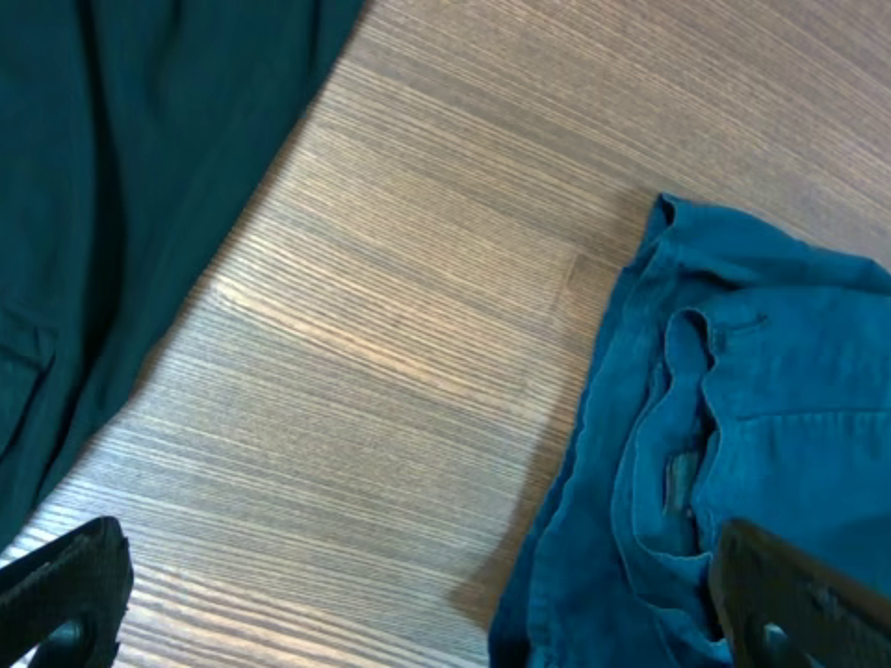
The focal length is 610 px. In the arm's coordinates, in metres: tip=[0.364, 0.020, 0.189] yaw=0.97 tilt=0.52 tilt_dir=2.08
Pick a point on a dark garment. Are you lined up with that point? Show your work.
Dark garment: pixel (60, 130)
Spot straight below the gripper: (320, 404)
Gap right in the image ≈ -0.111 m
Gap up in the image ≈ 0.117 m
Image right, in the arm's axes = (cos(yaw), sin(yaw)) = (cos(0.97), sin(0.97)) = (0.565, 0.825)
Image up, in the arm's axes = (-sin(yaw), cos(yaw)) = (-0.825, 0.565)
Move = gap right × image right + gap up × image up = -0.111 × (0.565, 0.825) + 0.117 × (-0.825, 0.565) = (-0.159, -0.025) m
Goal = tip + move = (0.364, 0.020) + (-0.159, -0.025) = (0.205, -0.005) m
Length of the move = √((-0.159)² + (-0.025)²) = 0.161 m
Lined up (within 0.02 m)? 0.161 ≥ 0.02, so no
